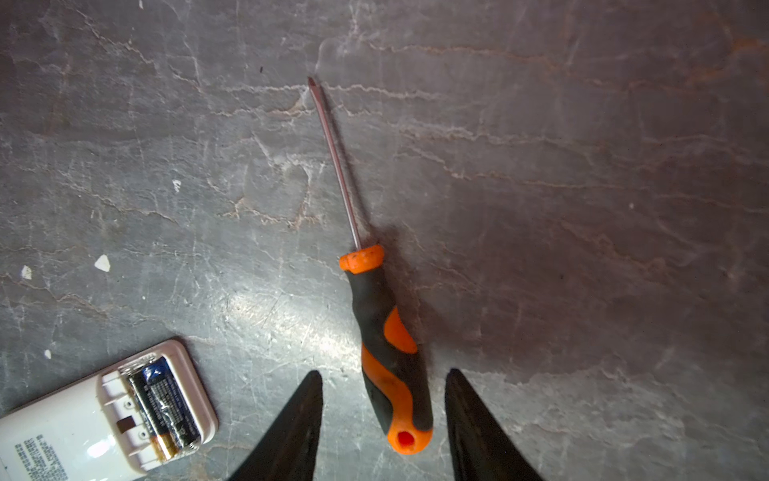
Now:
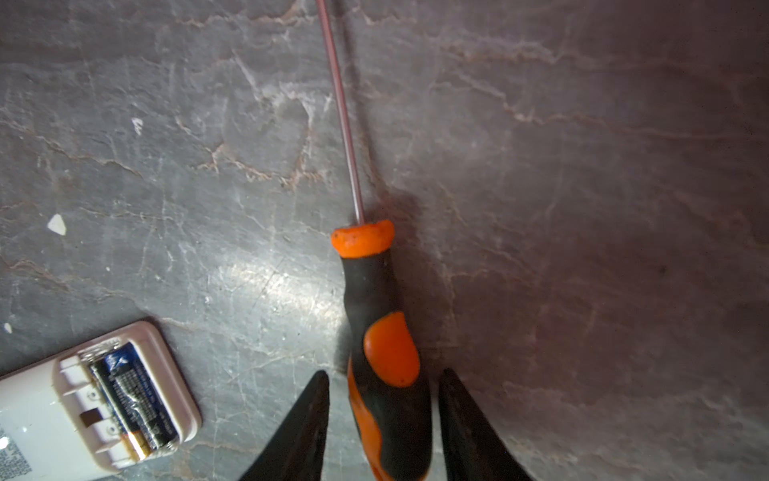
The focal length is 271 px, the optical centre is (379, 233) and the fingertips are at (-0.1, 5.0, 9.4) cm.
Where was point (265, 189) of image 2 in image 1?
[275, 230]
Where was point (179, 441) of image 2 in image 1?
[200, 441]
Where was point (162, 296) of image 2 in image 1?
[189, 318]
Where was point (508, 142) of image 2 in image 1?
[448, 192]
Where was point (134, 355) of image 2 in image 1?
[166, 367]
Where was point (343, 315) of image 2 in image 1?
[336, 324]
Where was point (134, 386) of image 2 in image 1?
[166, 393]
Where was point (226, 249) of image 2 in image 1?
[244, 276]
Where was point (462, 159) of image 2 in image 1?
[418, 204]
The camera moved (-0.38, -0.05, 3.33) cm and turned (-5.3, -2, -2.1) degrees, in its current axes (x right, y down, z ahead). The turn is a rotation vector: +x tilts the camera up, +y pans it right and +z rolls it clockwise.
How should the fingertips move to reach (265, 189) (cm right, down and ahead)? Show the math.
In image 1: (275, 230)
Lens distortion: small
With the camera's turn undone = (275, 230) rotated by (5.3, 2, 2.1) degrees = (286, 201)
Disparity in x = 286 - 265 = 21 px
Pixels from centre = 286 - 379 = -93 px
Depth = (focal length × move right - pixels from centre × move ahead) / disparity = (271 × (-0.38) - (-93) × 3.33) / 21 = (-102.98 - (-309.69)) / 21 = 206.71 / 21 = 9.8 cm
Right of the camera = (x - centre x) × depth / focal length = (265 - 379) × 9.8 / 271 = -4.1 cm
Down from the camera = (y - centre y) × depth / focal length = (189 - 233) × 9.8 / 271 = -1.6 cm
Offset = (right, down, depth) - fingertips = (-4.1, -1.6, 9.8) - (-0.1, 5.0, 9.4) = (-4.0, -6.6, 0.4) cm
Between the fingers? no
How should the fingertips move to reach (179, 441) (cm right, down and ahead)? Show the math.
In image 1: (200, 441)
Lens distortion: small
With the camera's turn undone = (200, 441) rotated by (5.3, 2, 2.1) degrees = (217, 394)
Disparity in y = 394 - 441 = -47 px
Pixels from centre = 394 - 233 = 161 px
Depth = (focal length × move down - pixels from centre × move ahead) / disparity = (271 × (-0.05) - 161 × 3.33) / (-47) = (-13.55 - 536.13) / (-47) = -549.68 / (-47) = 11.7 cm
Right of the camera ≈ -8.7 cm
Down from the camera ≈ 8.4 cm
Offset = (right, down, depth) - fingertips = (-8.7, 8.4, 11.7) - (-0.1, 5.0, 9.4) = (-8.6, 3.4, 2.3) cm
Between the fingers? no
